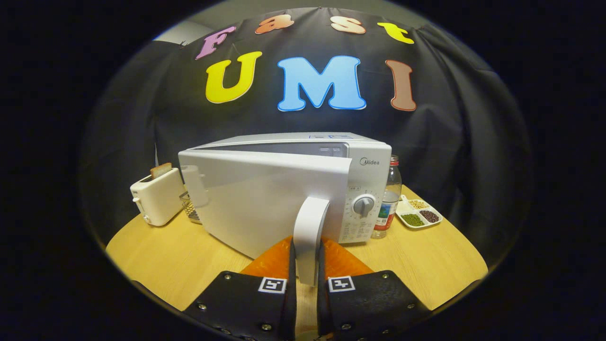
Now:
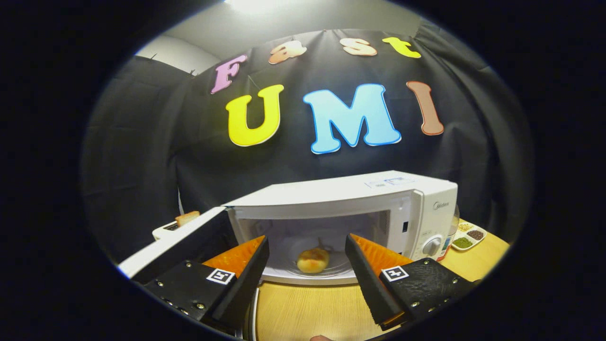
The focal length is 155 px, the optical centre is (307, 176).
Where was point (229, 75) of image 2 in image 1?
[215, 43]
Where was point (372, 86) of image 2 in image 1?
[348, 58]
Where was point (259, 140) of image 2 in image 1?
[231, 98]
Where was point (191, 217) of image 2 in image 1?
[163, 168]
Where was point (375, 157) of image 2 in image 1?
[337, 120]
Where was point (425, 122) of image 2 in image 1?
[396, 97]
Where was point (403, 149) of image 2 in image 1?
[368, 118]
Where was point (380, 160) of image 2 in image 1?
[343, 123]
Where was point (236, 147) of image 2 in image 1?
[210, 104]
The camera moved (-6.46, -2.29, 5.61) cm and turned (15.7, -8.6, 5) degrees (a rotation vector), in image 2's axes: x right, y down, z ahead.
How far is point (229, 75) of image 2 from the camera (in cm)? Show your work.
Same point in image 1: (215, 43)
Lens distortion: too large to triangulate
Depth by eye ≈ 66.1 cm
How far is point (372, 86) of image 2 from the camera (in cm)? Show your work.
Same point in image 1: (348, 58)
Lens distortion: too large to triangulate
Depth by eye ≈ 49.2 cm
